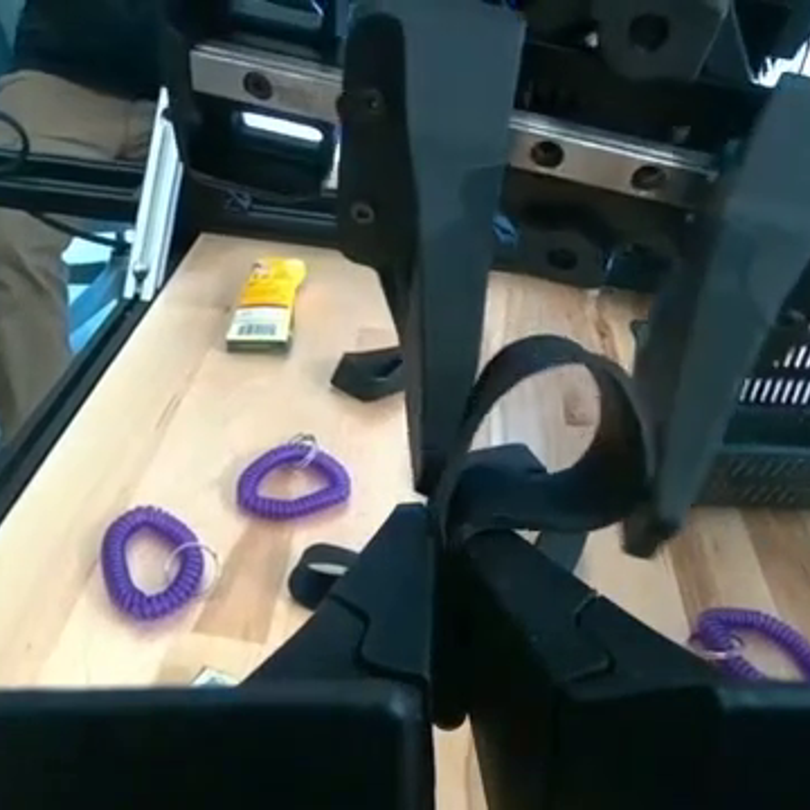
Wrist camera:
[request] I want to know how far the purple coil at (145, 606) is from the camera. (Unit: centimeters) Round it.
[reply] 30
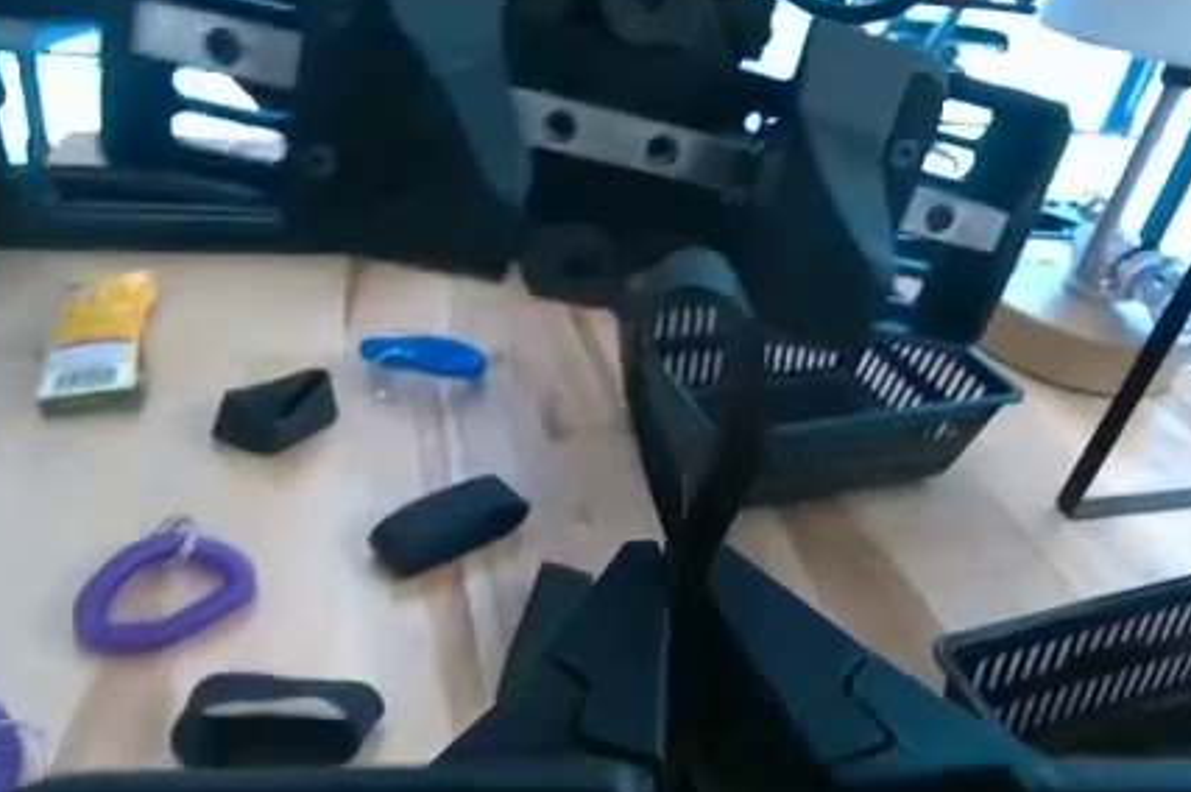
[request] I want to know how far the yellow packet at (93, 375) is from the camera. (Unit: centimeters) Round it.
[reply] 38
